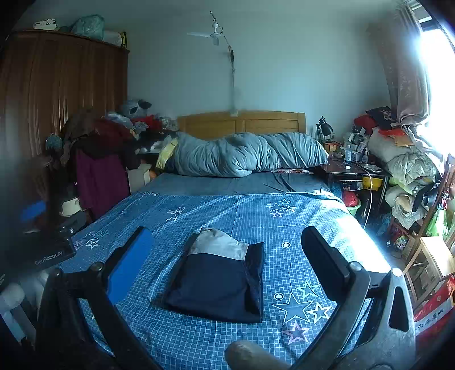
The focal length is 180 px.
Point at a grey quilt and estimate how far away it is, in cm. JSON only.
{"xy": [237, 154], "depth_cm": 128.6}
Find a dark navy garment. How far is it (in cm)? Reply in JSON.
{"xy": [217, 284], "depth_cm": 41.2}
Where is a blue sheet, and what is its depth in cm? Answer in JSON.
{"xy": [297, 308], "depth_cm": 33.5}
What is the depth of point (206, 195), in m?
1.081
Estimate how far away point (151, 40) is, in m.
1.560
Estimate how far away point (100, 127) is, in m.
1.078
